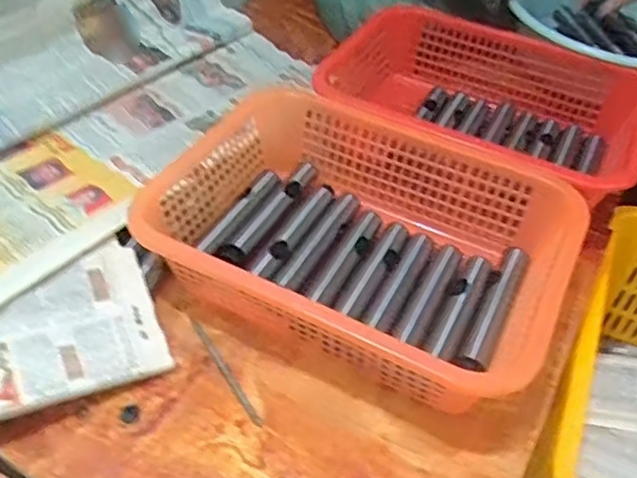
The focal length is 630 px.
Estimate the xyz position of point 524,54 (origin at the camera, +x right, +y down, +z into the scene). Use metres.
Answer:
(0.248, -0.222, 0.762)

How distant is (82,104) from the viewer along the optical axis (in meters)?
0.653

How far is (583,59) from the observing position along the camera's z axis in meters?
0.728

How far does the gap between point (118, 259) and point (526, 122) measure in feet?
1.559

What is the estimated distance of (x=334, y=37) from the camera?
88.1 centimetres

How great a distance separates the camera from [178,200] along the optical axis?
562 mm

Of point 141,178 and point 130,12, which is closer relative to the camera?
point 141,178

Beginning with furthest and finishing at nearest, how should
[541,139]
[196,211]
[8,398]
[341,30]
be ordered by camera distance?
[341,30], [541,139], [196,211], [8,398]

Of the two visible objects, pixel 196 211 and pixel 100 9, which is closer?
pixel 196 211

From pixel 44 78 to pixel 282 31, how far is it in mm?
382

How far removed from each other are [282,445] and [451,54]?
52.9 centimetres

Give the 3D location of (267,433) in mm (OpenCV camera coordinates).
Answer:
(-39, 147, 478)

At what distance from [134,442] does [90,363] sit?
7.0 cm

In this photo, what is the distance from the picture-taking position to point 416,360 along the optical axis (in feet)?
1.396

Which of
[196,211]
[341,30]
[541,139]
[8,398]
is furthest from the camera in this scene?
[341,30]

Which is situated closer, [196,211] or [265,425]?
[265,425]

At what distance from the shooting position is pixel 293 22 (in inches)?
36.74

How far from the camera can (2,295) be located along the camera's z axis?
0.482 meters

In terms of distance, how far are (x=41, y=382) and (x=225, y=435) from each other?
13.9cm

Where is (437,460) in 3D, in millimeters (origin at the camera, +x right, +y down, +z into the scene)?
(88, 165, 470)

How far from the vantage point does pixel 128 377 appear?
0.490 m

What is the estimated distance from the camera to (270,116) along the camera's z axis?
639mm

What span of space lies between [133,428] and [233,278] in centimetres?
13.6
